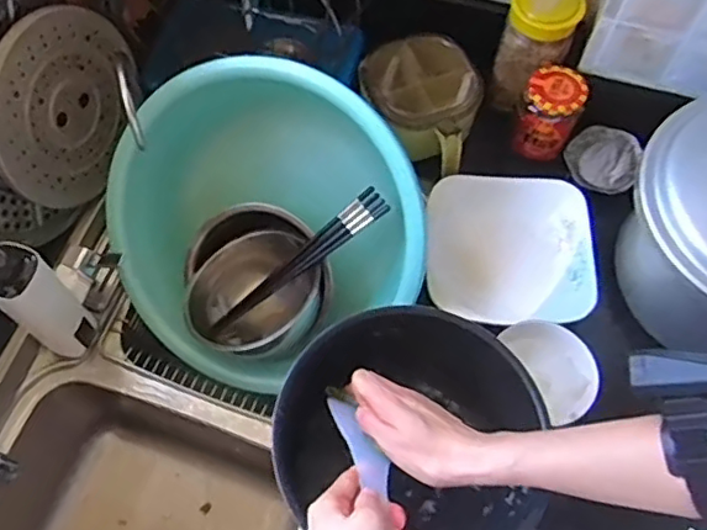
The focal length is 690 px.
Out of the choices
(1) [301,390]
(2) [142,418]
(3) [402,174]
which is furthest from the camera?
(2) [142,418]

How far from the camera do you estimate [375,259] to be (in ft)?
2.603

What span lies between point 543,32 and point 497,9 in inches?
4.81

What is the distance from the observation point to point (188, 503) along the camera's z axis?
92.4 centimetres

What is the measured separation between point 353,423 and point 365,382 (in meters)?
0.037

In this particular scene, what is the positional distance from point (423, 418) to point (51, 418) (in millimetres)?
593

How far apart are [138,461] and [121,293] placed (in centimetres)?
25.0

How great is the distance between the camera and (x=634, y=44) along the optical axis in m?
0.770

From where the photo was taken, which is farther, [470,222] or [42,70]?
[470,222]

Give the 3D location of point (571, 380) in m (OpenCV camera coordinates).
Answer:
(0.226, 0.120, 0.724)

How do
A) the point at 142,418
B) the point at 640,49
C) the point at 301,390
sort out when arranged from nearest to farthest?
1. the point at 301,390
2. the point at 640,49
3. the point at 142,418

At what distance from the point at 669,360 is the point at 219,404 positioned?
489 millimetres

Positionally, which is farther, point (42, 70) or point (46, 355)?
point (46, 355)

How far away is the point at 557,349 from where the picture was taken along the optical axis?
2.406ft

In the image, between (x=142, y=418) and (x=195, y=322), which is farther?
(x=142, y=418)

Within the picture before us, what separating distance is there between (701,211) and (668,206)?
0.028 m

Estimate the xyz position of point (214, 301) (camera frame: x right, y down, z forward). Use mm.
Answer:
(-171, 45, 833)

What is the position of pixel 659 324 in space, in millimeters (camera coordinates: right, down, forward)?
(323, 63, 745)

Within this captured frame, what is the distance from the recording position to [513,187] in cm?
82.9

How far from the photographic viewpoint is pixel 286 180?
2.798 ft

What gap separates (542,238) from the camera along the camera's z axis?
32.22 inches

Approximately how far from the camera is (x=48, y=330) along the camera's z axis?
71.3cm

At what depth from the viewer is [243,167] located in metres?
0.836
